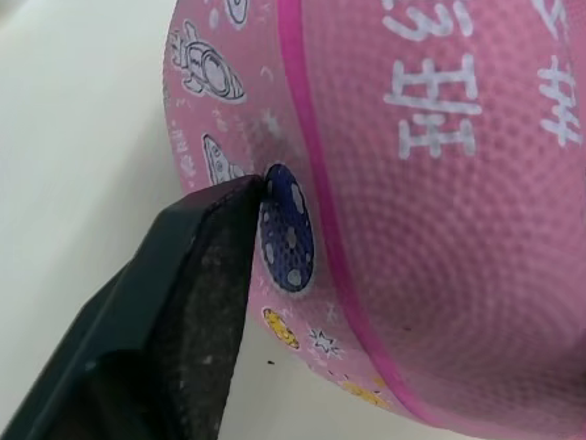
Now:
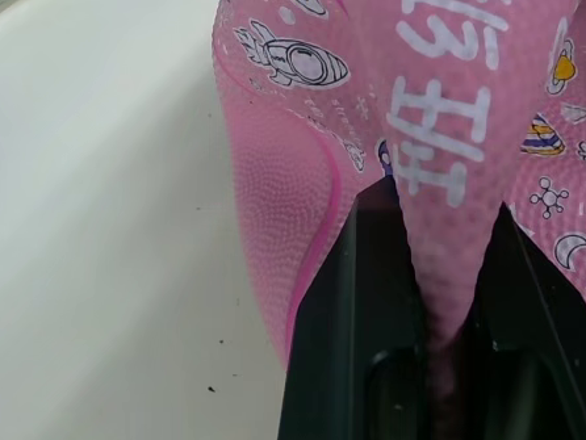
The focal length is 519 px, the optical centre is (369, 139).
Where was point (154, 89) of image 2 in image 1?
[131, 108]
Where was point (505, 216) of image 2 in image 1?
on the gripper
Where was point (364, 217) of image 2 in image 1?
on the gripper
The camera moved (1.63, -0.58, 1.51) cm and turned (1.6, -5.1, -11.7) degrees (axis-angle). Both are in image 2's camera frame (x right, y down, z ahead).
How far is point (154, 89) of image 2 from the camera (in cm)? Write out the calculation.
In image 1: (131, 108)
Lens distortion: small
Corrected for the turn = (131, 108) rotated by (-1.6, 5.1, 11.7) degrees = (194, 82)
Disparity in x = 194 − 154 = 40 px
Pixels from centre = 194 − 369 = -175 px
Depth = (focal length × move right − pixels from centre × move ahead) / disparity = (519 × 1.63 − (-175) × 1.51) / 40 = (845.97 − (-264.25)) / 40 = 1110.22 / 40 = 27.8 cm
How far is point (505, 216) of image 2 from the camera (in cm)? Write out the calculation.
In image 1: it moves with the camera, so can't triangulate
Estimated depth ≈ 7.3 cm
